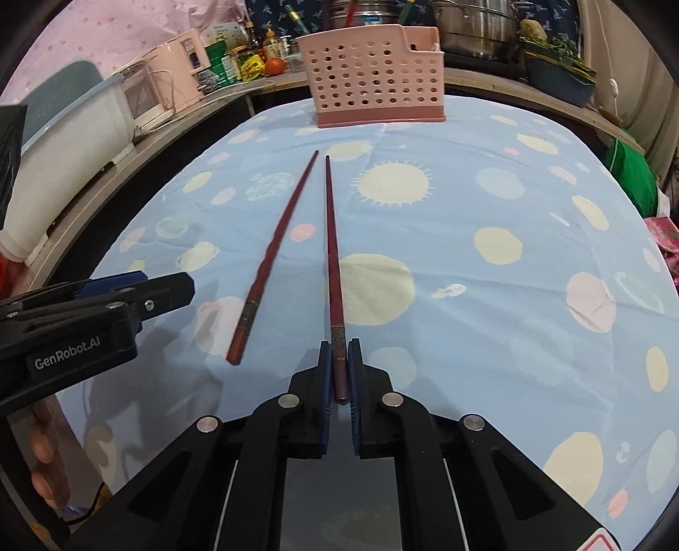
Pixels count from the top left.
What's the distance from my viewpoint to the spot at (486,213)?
That's 169 mm.
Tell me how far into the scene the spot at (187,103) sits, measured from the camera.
About 510 mm from the camera.
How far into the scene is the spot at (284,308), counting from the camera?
The depth is 151 mm.
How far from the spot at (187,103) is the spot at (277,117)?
Best guess: 380 mm.
